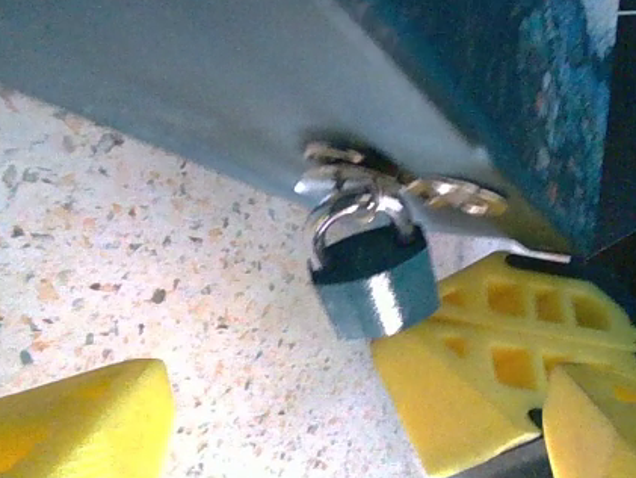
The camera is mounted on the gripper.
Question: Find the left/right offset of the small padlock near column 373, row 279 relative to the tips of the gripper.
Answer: About 0.3 centimeters to the right.

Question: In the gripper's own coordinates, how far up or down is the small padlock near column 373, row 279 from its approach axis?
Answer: Shift 0.4 centimeters up to line up.

